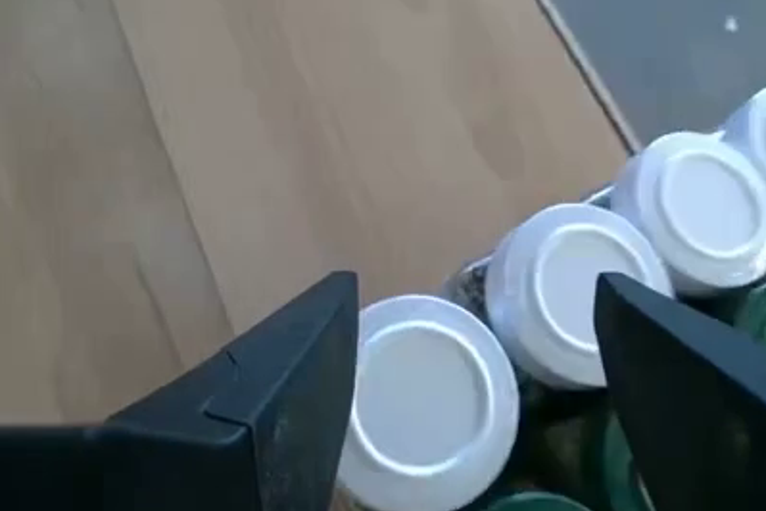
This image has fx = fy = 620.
Is the lid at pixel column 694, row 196 narrow enough to fit between gripper fingers that open to 0.09 m?
(A) Yes
(B) No
-> A
Tell me which way the lid should move sideways to be centred in the frame.
(A) left
(B) right
-> A
